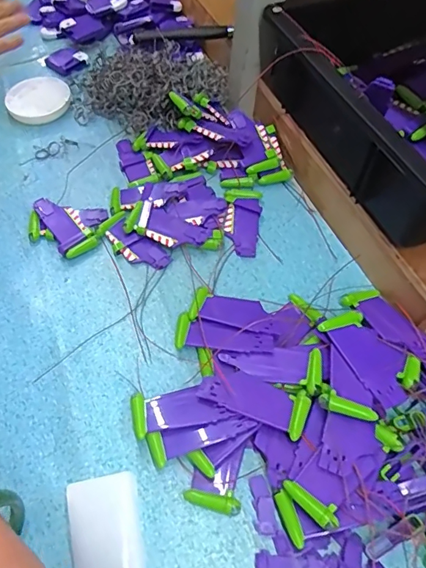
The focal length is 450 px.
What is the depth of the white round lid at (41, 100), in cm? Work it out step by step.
Edge pixels: (4, 100), (71, 100)
Actual span ~ 9.7 cm
Span in the image = 71 - 4 = 67 px
Distance from the camera = focal length * actual span / span in the image = 450 * 9.7 / 67 = 65.1 cm
